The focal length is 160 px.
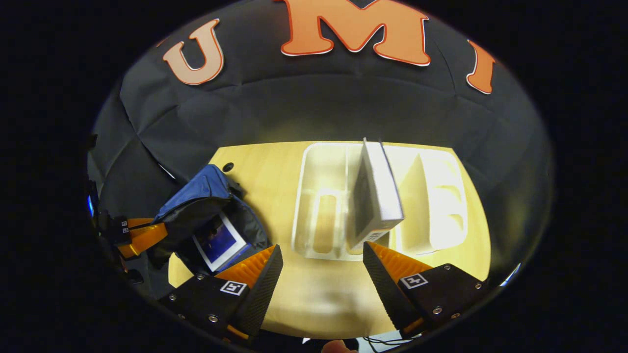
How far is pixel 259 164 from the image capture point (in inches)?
21.93

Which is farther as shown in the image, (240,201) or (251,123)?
(251,123)

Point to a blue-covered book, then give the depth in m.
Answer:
(218,242), 0.320 m

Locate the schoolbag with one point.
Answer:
(196, 196)

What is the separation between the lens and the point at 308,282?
298 millimetres

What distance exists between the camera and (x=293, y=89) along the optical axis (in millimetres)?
365

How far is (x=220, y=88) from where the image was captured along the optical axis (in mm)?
345

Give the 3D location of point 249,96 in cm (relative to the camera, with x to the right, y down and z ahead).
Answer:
(-19.8, -28.9, 38.6)

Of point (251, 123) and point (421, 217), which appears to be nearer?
point (421, 217)

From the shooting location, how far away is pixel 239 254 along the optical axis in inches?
12.22

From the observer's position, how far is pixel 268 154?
0.589 metres

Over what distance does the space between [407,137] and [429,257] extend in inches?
18.64

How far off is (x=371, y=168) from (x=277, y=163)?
405 mm

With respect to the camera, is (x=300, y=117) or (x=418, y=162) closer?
(x=418, y=162)

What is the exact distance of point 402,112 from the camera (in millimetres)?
390

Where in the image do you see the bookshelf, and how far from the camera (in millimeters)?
(319,215), 404 millimeters

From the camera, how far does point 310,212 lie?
1.231 feet

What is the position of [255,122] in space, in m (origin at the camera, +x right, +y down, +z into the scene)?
(-0.215, -0.236, 0.503)

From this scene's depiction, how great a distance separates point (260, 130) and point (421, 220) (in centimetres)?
59.5

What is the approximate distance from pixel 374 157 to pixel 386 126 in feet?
1.116
